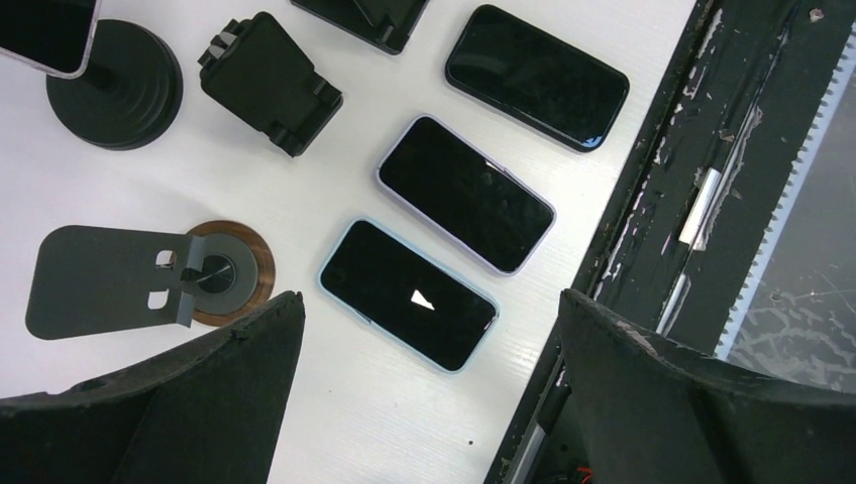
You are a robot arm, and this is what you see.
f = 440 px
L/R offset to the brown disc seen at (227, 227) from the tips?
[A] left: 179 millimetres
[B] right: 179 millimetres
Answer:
[A] left: 179 millimetres
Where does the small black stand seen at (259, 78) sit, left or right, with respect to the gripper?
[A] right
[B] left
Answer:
[B] left
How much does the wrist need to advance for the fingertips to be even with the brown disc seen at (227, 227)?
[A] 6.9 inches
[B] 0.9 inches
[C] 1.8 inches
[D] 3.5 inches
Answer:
[A] 6.9 inches
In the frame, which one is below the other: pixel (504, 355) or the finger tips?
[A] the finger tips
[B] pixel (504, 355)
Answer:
[B] pixel (504, 355)
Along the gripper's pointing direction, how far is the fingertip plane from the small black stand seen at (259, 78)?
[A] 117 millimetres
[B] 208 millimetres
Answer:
[B] 208 millimetres
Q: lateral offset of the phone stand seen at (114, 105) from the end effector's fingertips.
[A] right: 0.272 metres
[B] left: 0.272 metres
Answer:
[B] left: 0.272 metres
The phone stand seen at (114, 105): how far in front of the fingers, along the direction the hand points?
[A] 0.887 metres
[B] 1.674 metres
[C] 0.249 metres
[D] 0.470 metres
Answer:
[C] 0.249 metres
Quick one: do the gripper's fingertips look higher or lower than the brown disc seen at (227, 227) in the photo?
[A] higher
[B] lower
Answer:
[B] lower
